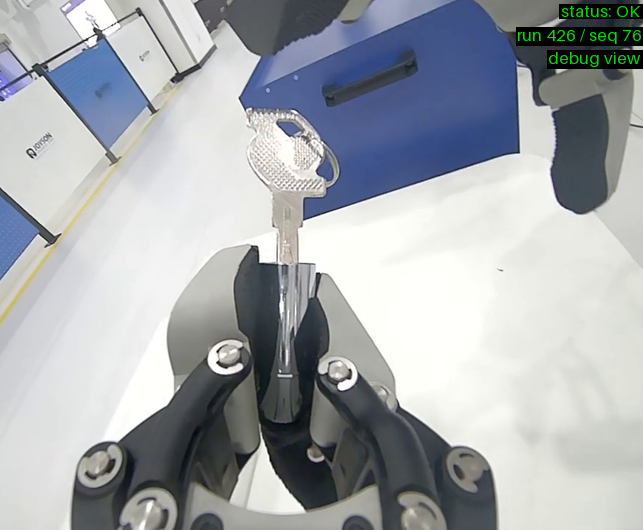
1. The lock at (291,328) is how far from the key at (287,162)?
5.6 cm.
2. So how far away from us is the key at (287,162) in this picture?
12.3 cm.
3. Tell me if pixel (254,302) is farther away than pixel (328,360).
Yes.
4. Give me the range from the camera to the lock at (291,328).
10.8 cm.
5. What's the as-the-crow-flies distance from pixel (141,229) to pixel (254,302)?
263.7 cm.
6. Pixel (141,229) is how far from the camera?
241.9 cm.
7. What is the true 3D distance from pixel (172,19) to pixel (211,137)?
344.8 cm.
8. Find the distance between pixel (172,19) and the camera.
512.9 cm.
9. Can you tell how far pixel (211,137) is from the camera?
313.6 cm.
